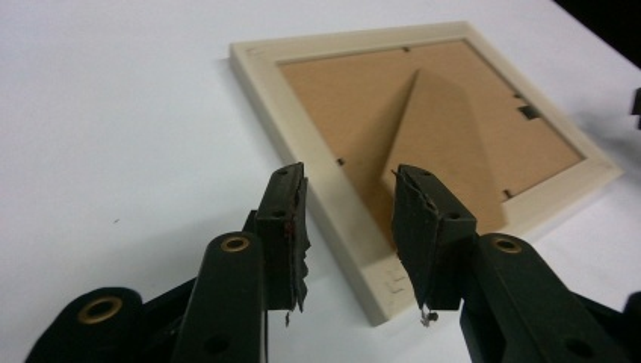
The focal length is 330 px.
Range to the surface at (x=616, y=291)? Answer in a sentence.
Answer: The depth of the surface at (x=616, y=291) is 9 in.
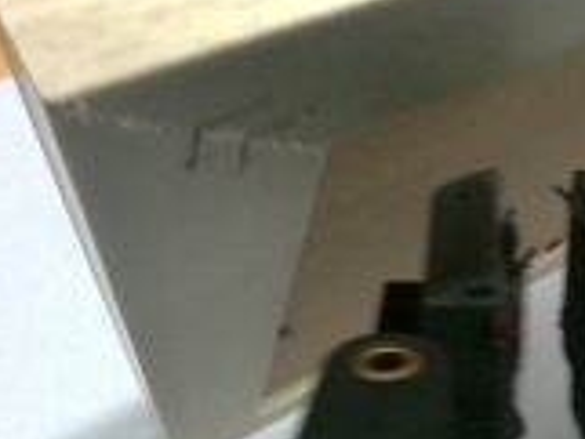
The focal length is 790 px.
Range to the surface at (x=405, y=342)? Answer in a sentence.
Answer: The depth of the surface at (x=405, y=342) is 3 in.
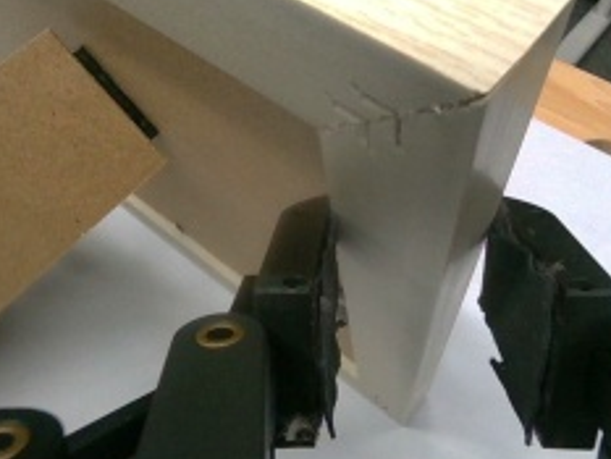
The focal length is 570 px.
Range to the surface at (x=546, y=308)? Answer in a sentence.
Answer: The depth of the surface at (x=546, y=308) is 3 in.
